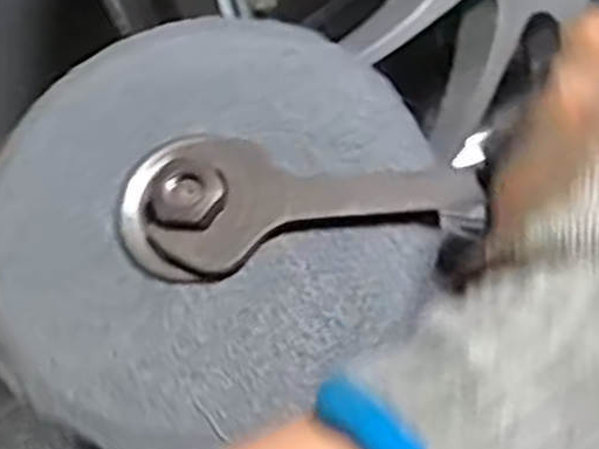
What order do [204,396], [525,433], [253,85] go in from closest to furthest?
1. [525,433]
2. [204,396]
3. [253,85]

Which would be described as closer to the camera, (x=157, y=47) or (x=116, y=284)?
(x=116, y=284)

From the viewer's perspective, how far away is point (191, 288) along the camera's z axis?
0.269m

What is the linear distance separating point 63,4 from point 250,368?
2.281ft

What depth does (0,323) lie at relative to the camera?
10.76 inches

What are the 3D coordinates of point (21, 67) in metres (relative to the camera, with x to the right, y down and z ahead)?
(-0.272, -0.154, 0.868)

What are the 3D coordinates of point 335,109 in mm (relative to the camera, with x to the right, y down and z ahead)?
(12, -37, 291)

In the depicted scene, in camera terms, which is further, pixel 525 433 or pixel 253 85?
pixel 253 85

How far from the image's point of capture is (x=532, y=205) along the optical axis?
208 millimetres

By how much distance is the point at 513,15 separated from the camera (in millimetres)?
565

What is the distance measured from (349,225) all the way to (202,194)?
4.5cm

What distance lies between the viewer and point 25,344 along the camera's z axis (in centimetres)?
26.8

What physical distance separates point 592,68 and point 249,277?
114mm

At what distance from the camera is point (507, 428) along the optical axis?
7.27 inches

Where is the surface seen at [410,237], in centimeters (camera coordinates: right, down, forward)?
(3.3, 0.4, 27.2)

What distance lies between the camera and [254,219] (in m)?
0.270

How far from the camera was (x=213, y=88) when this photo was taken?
0.978 ft

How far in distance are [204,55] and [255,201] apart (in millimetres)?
63

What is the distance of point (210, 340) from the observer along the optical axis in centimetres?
26.3

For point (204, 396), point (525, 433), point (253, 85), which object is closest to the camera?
point (525, 433)

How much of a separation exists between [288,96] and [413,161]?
0.156 feet

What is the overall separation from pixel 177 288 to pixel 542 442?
124 mm
